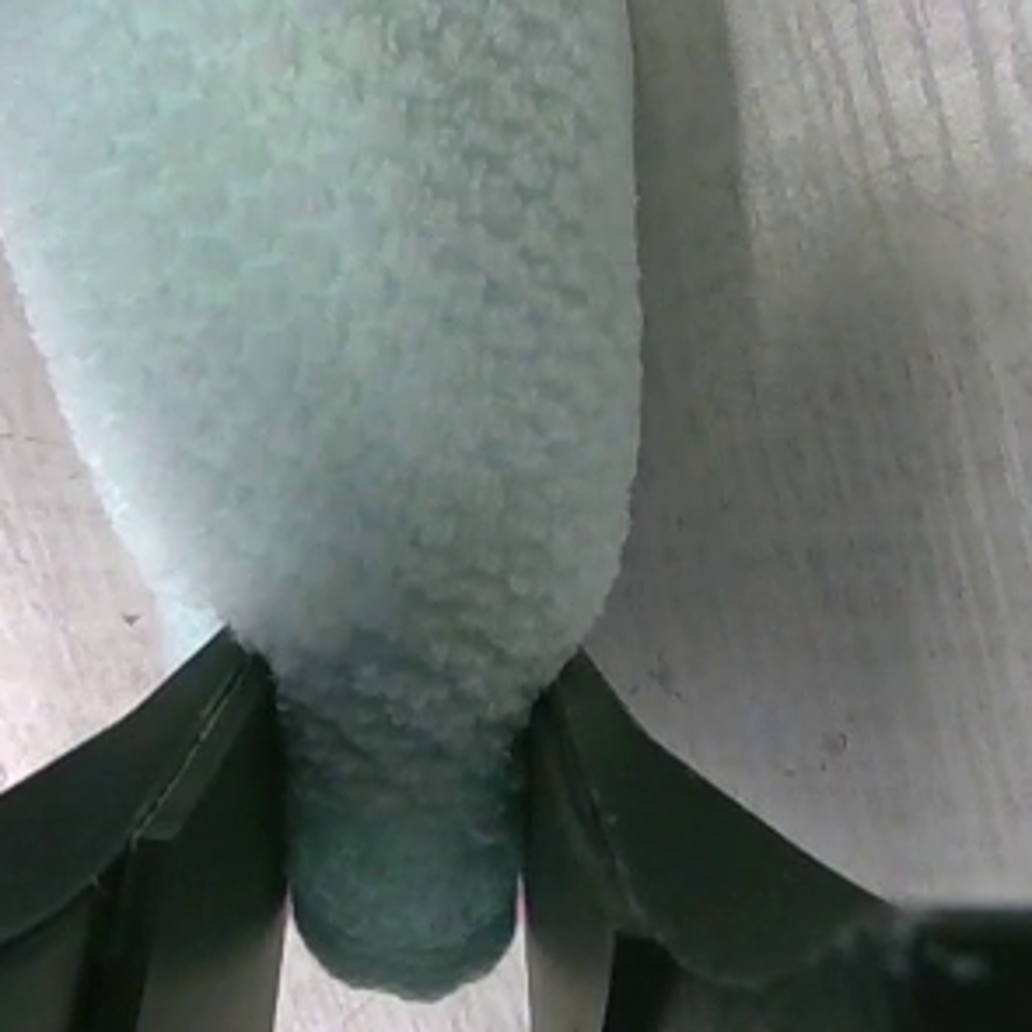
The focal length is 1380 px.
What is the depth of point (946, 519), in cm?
13.8
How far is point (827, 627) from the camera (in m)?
0.147
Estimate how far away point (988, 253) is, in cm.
12.9
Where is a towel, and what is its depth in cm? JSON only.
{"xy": [295, 5], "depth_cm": 10.4}
